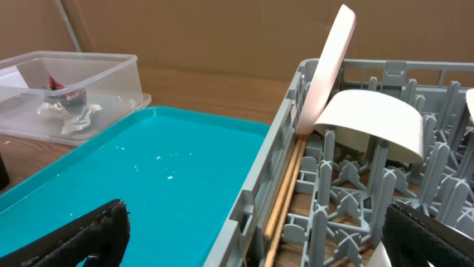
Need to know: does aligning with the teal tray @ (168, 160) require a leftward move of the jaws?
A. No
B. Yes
B. Yes

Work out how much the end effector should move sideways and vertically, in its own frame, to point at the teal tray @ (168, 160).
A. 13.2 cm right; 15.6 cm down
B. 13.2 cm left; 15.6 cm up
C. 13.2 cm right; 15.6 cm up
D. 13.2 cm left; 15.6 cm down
D. 13.2 cm left; 15.6 cm down

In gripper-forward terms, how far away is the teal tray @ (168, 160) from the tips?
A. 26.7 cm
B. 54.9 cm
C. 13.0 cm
A. 26.7 cm

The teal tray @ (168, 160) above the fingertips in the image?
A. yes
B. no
A. yes

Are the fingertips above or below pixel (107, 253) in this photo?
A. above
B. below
A. above

